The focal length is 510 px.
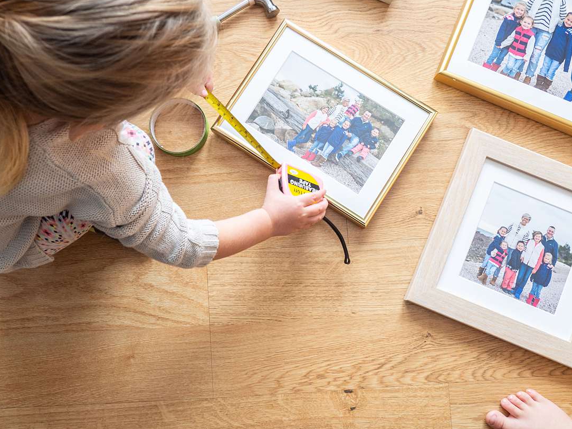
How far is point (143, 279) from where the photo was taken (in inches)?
39.6

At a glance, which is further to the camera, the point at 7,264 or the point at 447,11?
the point at 447,11

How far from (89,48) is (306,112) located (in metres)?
0.56

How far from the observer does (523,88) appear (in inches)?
39.3

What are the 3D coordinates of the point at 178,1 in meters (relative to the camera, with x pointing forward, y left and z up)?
(0.52, 0.11, 0.22)

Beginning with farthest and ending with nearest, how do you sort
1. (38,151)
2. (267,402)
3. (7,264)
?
(267,402), (7,264), (38,151)

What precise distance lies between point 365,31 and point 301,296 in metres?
0.55

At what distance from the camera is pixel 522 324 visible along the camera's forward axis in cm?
98

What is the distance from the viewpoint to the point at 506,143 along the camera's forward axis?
3.26ft

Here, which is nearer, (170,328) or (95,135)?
(95,135)

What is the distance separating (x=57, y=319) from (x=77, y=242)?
0.16m

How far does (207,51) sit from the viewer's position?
579 mm

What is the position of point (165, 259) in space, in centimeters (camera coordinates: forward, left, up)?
(79, 19, -7)

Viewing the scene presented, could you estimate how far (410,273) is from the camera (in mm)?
999

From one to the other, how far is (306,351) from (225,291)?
7.8 inches

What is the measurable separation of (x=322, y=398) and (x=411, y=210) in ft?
1.33

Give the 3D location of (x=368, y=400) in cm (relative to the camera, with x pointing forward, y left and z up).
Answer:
(99, -16, -36)

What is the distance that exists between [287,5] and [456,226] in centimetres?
55

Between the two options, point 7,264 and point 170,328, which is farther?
point 170,328

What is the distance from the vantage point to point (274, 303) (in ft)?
3.30

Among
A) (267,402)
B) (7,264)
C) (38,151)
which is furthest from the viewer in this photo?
(267,402)

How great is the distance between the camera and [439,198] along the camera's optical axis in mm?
1006

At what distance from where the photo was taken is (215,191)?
1.01 meters
